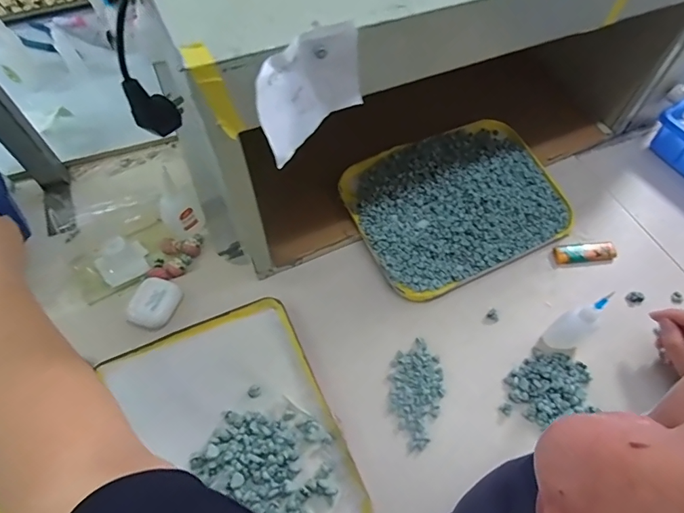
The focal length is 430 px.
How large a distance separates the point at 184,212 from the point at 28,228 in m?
0.20

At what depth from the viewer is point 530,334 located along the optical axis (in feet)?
1.56

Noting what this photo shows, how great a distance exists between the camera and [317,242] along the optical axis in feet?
1.73

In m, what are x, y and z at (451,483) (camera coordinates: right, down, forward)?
(0.104, 0.212, 0.394)

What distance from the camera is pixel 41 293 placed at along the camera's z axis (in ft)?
1.68

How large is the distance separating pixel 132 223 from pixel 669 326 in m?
0.61

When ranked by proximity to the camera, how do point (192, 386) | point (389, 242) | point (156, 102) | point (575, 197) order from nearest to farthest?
1. point (156, 102)
2. point (192, 386)
3. point (389, 242)
4. point (575, 197)

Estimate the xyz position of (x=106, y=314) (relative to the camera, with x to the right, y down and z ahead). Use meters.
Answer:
(-0.254, 0.064, 0.496)

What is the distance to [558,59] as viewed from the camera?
0.56 m

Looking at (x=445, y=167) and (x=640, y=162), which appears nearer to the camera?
(x=445, y=167)

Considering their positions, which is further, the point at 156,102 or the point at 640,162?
the point at 640,162

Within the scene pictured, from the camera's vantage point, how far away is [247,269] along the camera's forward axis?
0.52 m

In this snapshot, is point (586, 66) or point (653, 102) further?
point (653, 102)

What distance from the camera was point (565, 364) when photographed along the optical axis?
451mm

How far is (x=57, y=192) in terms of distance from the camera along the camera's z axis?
60.2 cm

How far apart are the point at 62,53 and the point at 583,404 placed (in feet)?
2.82

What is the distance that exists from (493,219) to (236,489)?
40.7 centimetres

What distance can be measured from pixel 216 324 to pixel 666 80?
71.5 centimetres

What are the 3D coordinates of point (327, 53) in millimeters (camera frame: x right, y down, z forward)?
(-9, -144, 307)

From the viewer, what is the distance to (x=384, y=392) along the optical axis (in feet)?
1.45

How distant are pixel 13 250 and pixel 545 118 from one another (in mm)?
698

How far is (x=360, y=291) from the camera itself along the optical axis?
0.50 meters

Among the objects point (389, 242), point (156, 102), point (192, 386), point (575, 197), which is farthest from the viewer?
point (575, 197)
